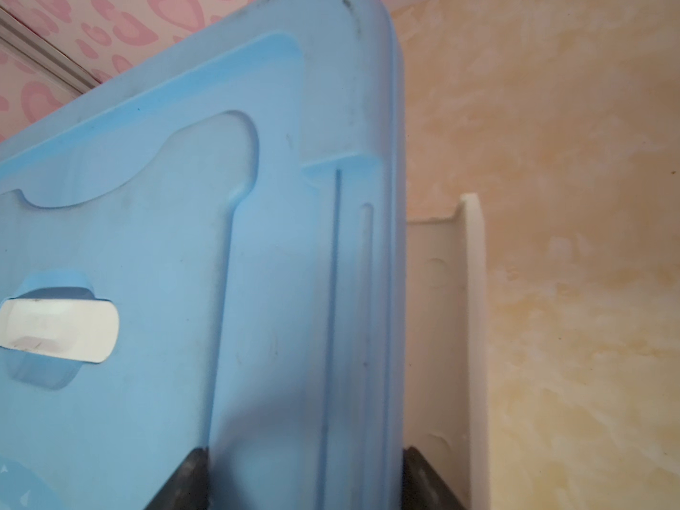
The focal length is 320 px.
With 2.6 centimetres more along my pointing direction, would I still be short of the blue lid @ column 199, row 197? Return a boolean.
true

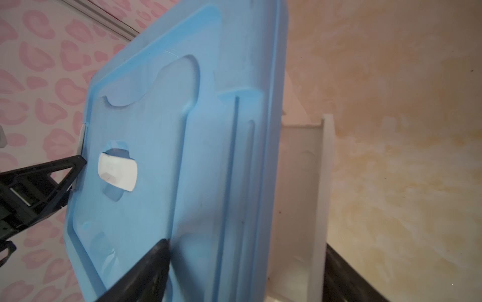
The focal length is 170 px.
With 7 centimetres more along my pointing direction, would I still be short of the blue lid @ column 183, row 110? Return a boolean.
false

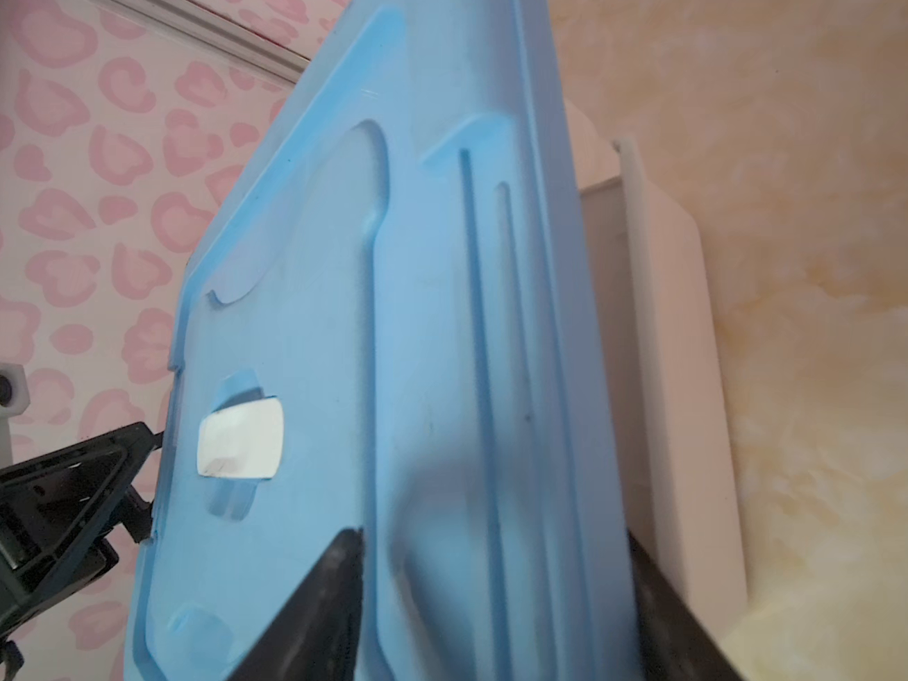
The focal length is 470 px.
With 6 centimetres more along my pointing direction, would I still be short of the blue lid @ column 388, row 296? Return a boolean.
false

